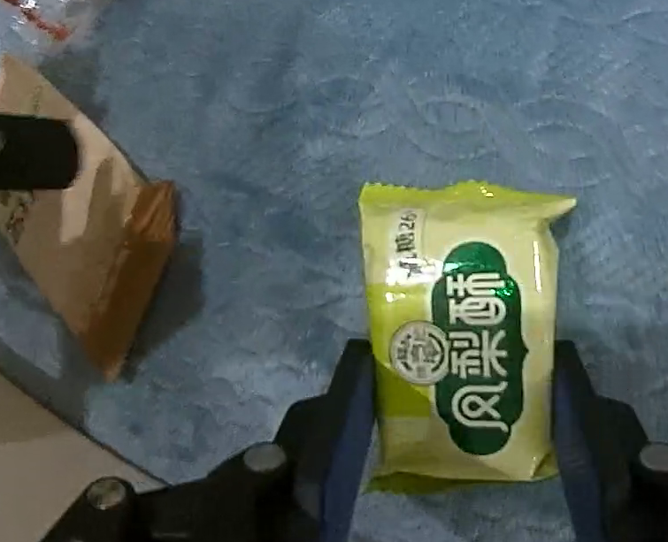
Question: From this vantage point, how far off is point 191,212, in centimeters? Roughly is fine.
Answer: 25 cm

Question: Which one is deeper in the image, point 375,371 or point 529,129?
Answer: point 529,129

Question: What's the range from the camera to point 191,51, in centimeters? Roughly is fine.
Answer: 25 cm

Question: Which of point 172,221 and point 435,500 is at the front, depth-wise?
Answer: point 435,500

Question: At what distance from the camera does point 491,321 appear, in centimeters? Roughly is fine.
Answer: 11 cm

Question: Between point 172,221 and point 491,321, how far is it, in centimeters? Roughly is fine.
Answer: 18 cm

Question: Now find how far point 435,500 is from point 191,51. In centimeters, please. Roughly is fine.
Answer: 23 cm

